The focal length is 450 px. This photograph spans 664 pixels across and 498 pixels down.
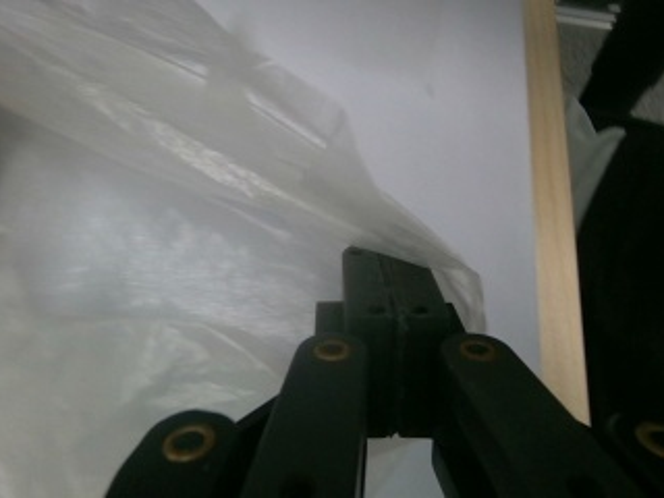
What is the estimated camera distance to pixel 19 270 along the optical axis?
14.6cm

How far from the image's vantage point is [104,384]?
0.136 m

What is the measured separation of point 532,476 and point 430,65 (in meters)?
0.160

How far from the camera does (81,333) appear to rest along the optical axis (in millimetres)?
141

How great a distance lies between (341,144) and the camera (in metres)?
0.157

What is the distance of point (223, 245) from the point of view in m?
0.148

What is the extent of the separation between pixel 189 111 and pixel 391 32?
3.33 inches

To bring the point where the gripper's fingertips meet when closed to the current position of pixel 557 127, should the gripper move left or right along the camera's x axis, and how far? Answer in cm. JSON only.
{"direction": "right", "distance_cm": 7.6}

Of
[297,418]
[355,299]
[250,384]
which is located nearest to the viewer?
[297,418]

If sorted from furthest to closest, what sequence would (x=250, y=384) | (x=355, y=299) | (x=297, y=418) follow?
1. (x=250, y=384)
2. (x=355, y=299)
3. (x=297, y=418)

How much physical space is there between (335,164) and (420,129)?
37mm

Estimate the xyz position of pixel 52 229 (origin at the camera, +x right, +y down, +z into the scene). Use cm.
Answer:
(-9.4, -0.7, 15.1)

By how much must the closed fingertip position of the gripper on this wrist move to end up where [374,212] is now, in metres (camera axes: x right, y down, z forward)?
(0.002, -0.019, 0.026)

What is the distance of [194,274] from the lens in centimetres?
15.0

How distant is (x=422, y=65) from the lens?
0.571 ft

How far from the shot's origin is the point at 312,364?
0.069 m

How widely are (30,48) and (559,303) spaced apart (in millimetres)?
202

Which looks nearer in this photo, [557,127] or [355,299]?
[355,299]

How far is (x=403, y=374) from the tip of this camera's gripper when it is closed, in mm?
38

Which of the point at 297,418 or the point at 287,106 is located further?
the point at 287,106

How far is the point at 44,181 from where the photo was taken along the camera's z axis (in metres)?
0.156

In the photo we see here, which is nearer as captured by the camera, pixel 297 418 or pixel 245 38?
pixel 297 418

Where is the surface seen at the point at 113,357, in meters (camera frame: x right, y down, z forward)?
(-0.067, 0.034, 0.139)

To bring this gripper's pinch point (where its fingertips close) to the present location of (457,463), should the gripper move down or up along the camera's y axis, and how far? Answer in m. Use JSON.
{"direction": "down", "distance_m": 0.024}

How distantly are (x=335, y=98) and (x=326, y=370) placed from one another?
121 millimetres

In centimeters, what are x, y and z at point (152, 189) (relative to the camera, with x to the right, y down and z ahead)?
(-6.1, -2.0, 15.5)
